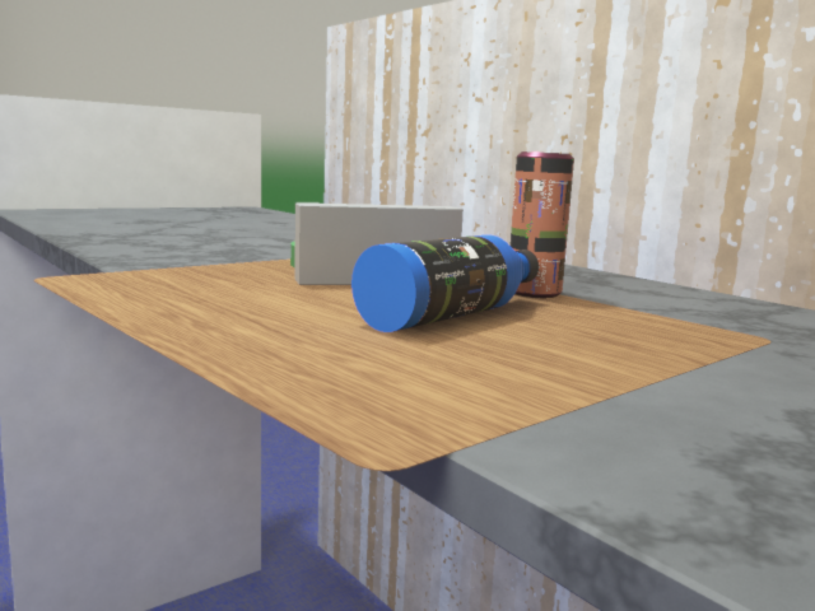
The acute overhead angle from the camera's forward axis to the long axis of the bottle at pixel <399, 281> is 41°.
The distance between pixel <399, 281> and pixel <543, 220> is 20.8 centimeters.
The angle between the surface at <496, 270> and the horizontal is 74°.
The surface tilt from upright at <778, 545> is 90°.
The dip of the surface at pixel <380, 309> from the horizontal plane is 90°.
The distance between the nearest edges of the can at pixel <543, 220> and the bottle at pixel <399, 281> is 1.1 centimeters.
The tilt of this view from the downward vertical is 78°.
